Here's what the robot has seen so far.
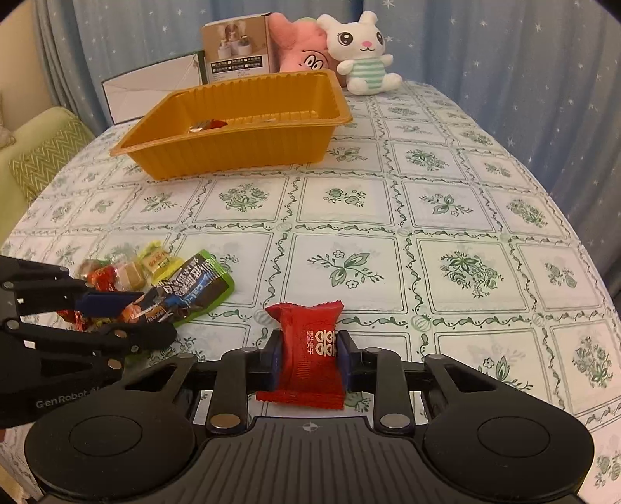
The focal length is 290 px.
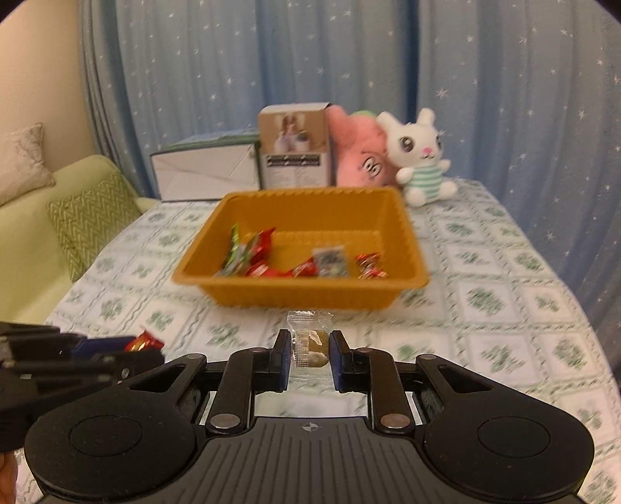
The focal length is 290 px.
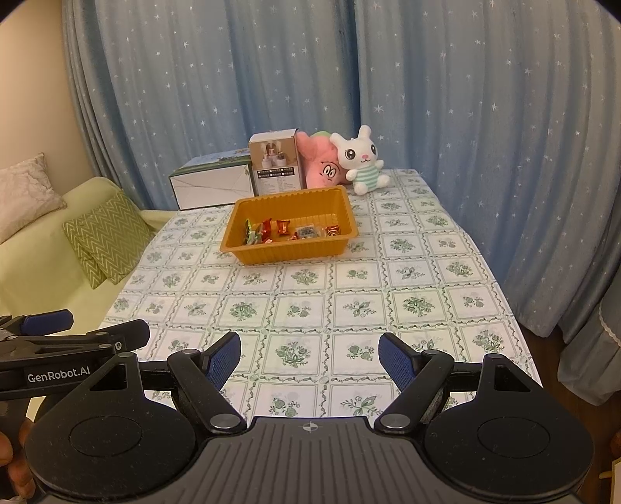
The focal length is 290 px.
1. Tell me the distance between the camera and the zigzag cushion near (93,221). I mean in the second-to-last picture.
37.9 in
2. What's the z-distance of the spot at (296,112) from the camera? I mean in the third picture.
38.3 in
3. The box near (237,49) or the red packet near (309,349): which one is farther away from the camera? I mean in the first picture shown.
The box
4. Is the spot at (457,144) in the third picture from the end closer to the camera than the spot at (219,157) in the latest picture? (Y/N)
Y
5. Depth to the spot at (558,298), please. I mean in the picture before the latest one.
11.7 in
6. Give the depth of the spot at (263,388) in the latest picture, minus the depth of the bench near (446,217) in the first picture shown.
5.4 in
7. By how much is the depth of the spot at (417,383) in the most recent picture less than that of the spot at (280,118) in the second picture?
16.9 in
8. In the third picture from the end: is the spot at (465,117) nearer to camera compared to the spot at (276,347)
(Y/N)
N
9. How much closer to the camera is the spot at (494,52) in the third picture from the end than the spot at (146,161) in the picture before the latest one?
26.7 in
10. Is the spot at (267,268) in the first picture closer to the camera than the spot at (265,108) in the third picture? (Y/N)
Y
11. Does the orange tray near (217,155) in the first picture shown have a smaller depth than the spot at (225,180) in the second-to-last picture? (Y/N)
Y
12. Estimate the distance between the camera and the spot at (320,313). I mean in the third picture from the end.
5.8 in
